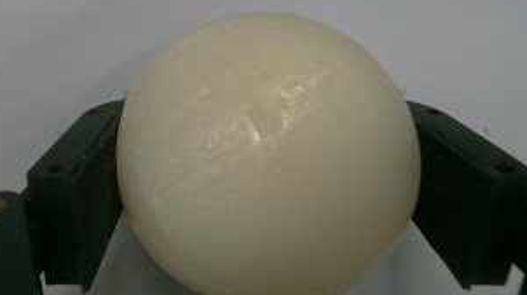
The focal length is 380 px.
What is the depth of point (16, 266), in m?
0.052
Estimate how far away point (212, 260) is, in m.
0.065
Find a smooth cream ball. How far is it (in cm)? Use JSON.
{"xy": [267, 142], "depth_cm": 6.7}
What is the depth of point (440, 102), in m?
0.119
